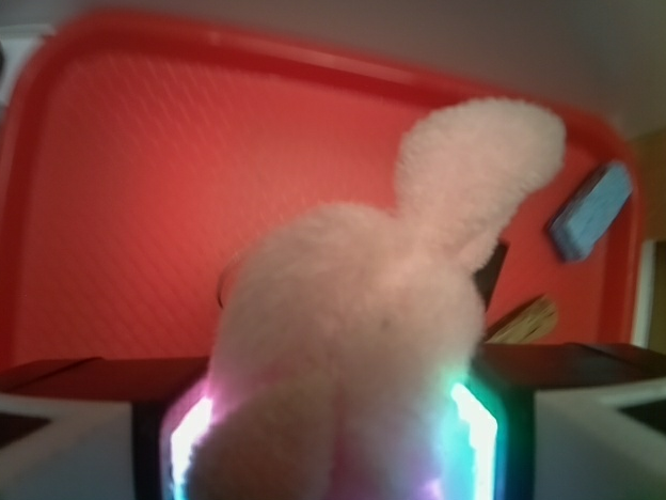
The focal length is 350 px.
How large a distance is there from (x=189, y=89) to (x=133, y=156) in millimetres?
54

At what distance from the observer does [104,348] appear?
0.195 metres

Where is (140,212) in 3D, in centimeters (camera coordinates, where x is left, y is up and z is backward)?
(11.5, 2.3, -20.2)

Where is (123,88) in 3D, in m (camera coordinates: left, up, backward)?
(0.128, 0.099, -0.203)

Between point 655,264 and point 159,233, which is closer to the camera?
point 159,233

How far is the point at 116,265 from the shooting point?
198 millimetres

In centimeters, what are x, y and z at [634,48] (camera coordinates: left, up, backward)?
(-18.3, 12.1, -19.3)

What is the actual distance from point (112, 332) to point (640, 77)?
0.371 meters

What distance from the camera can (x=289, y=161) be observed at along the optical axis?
0.726 feet

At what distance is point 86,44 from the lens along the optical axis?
194mm

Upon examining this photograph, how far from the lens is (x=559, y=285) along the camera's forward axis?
255 millimetres

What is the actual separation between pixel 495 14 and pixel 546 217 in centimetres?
14.2

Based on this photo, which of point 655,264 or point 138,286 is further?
point 655,264

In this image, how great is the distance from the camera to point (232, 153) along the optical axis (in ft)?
0.704

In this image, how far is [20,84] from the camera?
0.181 meters

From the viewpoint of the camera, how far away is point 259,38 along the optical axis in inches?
8.26

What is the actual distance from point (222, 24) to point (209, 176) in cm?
9.4

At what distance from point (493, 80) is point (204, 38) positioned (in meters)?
0.191

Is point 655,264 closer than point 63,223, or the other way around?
point 63,223

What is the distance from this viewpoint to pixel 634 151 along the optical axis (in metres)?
0.268

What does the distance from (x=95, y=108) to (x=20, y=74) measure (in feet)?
0.160
